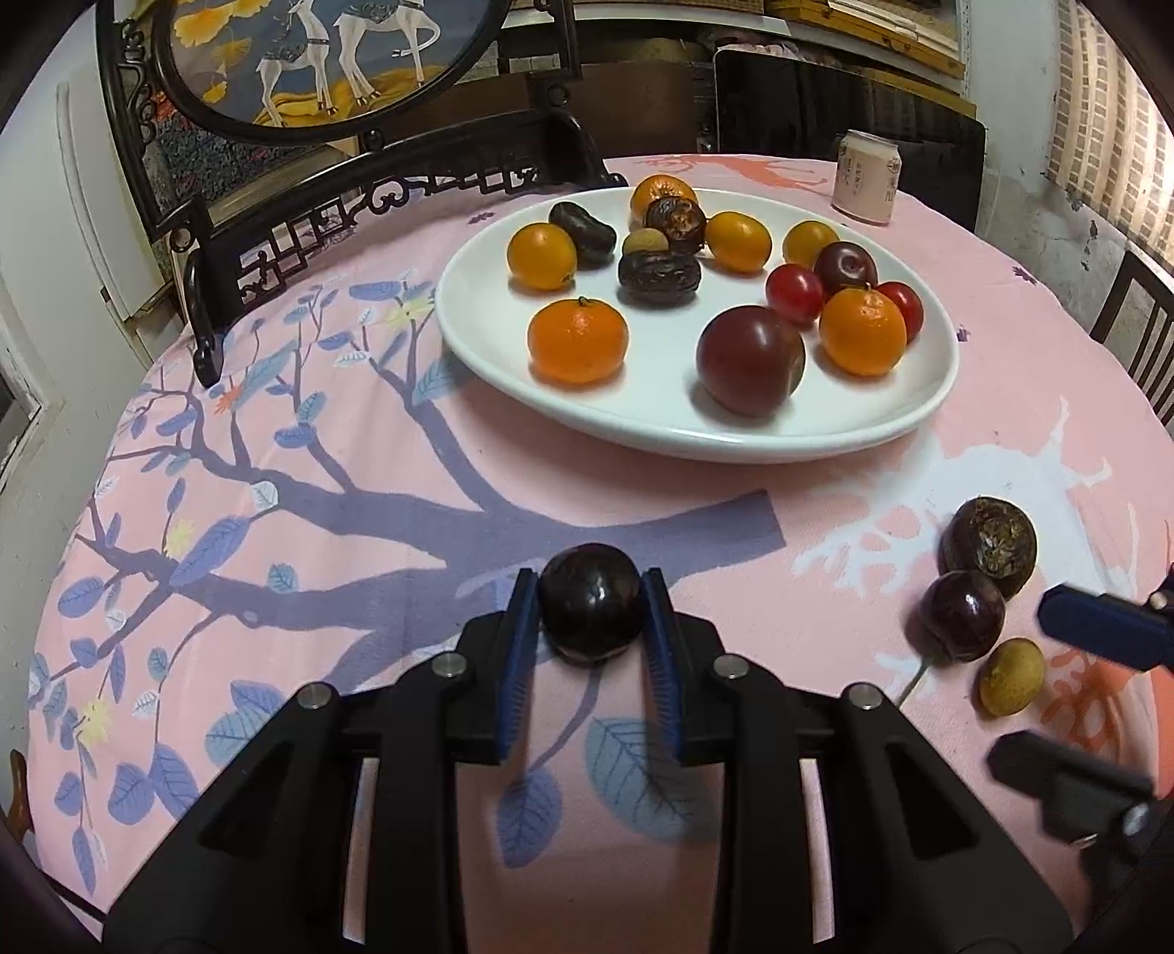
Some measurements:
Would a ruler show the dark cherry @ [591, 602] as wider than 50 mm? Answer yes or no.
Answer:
no
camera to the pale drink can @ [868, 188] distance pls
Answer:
About 30.5 cm.
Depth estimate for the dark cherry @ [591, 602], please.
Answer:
About 10.6 cm.
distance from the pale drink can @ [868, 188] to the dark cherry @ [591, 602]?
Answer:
About 44.4 cm, straight-line.
